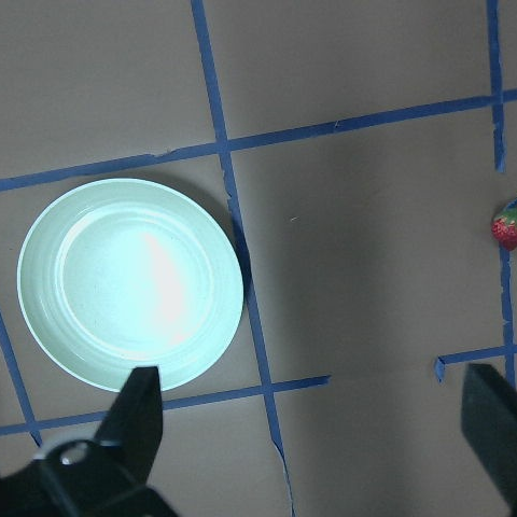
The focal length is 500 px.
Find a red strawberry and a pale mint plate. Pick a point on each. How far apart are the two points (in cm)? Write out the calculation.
Red strawberry: at (511, 228), depth ≈ 43.4 cm
Pale mint plate: at (130, 279), depth ≈ 46.0 cm
Gap in the image plane ≈ 33.7 cm
Depth gap = 46.0 - 43.4 = 2.6 cm
Total distance = √(gap in the image plane² + depth gap²) = √(33.7² + 2.6²) = 33.8 cm
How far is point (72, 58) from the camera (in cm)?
41.5
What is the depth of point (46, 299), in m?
0.454
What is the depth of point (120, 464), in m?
0.109
